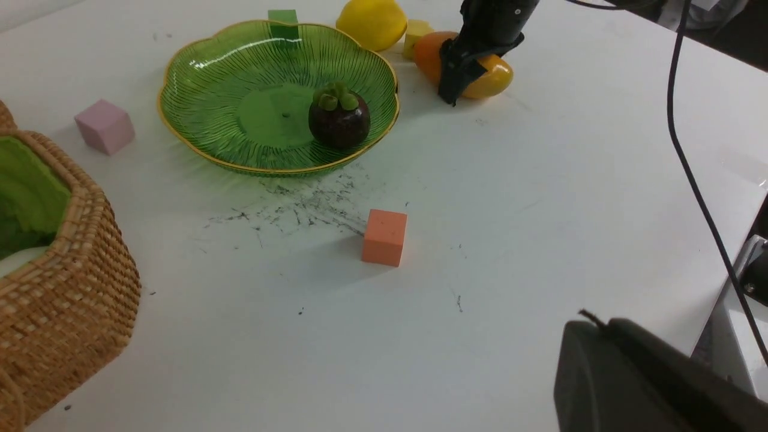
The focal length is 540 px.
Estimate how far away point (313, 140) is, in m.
0.573
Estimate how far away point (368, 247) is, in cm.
48.1
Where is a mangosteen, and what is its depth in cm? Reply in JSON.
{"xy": [339, 114], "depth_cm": 52.8}
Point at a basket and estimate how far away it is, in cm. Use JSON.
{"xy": [70, 294], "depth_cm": 34.1}
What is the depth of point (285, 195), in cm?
53.6
